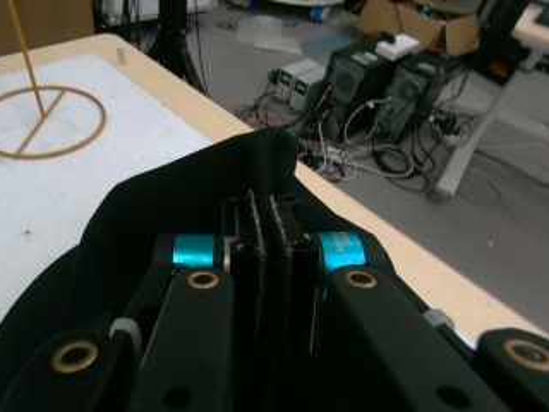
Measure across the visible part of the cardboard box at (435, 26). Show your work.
Physical size ≈ 68.3 cm
Edges: (360, 19), (477, 30)
Size in the image = √((477 - 360)² + (30 - 19)²) = 118 px
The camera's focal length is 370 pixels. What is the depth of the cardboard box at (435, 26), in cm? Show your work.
Distance from the camera = focal length · physical size / size in the image = 370 · 68.3 / 118 = 214.2 cm
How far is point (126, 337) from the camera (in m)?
0.06
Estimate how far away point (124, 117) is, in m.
0.51
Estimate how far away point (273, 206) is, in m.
0.10
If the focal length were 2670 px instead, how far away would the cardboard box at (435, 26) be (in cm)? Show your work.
Distance from the camera = focal length · physical size / size in the image = 2670 · 68.3 / 118 = 1545.4 cm
